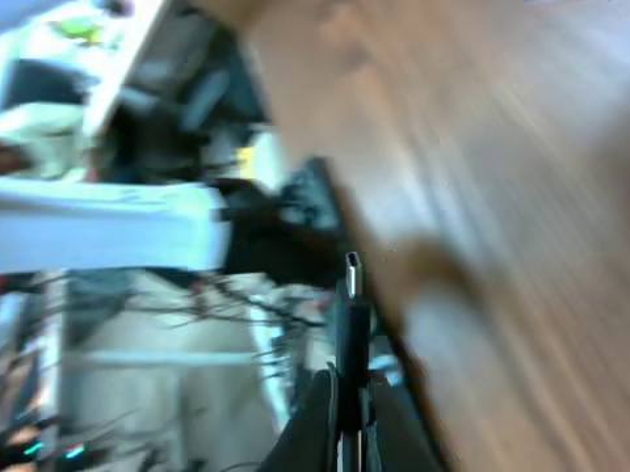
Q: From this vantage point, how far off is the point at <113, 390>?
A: That's 2.66 metres.
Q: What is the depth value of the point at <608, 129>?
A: Roughly 0.29 metres.
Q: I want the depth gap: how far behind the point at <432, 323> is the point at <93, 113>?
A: About 1.47 metres further away.
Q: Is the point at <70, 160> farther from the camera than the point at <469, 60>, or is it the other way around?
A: The point at <70, 160>, by depth.
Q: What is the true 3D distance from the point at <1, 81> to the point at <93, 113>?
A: It's about 0.48 metres.
